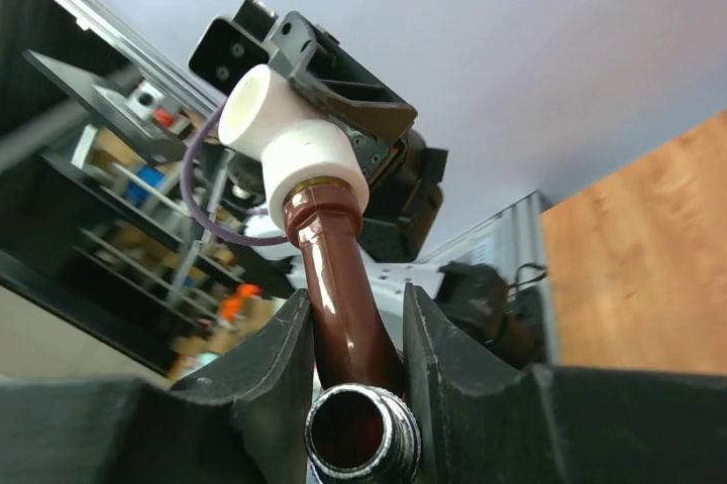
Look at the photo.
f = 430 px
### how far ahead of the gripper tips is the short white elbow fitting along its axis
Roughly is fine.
2 in

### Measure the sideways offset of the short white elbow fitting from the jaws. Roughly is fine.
1 in to the left

